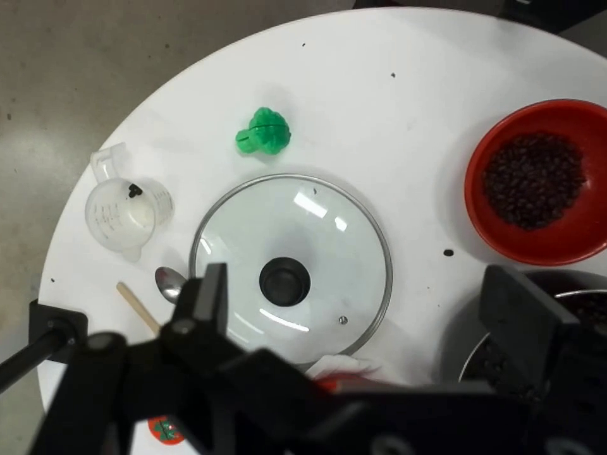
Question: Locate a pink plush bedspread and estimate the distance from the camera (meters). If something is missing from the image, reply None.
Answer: None

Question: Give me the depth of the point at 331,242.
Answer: 0.563 m

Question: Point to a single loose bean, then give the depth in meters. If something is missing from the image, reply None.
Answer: 448,253, 0.553 m

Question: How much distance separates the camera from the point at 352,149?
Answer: 0.543 m

